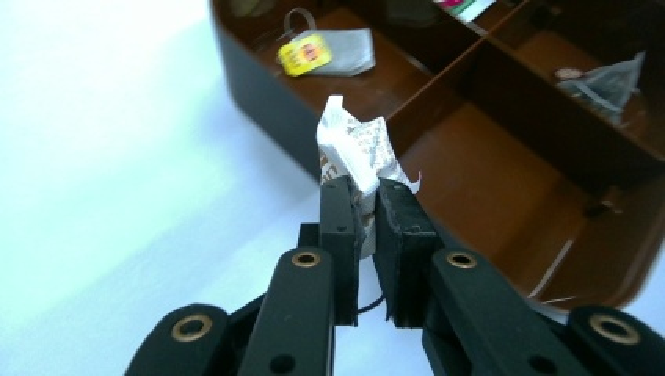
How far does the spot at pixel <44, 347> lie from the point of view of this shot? Depth: 15.9cm.
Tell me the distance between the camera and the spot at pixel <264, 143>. Maybe 21.5cm.
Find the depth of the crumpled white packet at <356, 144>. It's 12.0cm away.
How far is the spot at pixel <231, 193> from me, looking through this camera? I'd say 20.0cm.
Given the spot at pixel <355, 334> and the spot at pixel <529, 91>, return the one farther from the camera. Farther: the spot at pixel <529, 91>
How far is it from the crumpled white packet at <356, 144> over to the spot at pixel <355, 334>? roughly 10.7cm
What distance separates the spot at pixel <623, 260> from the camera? Close to 15.9cm.
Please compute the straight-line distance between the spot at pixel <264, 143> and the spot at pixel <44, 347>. My estimate is 14.9cm.
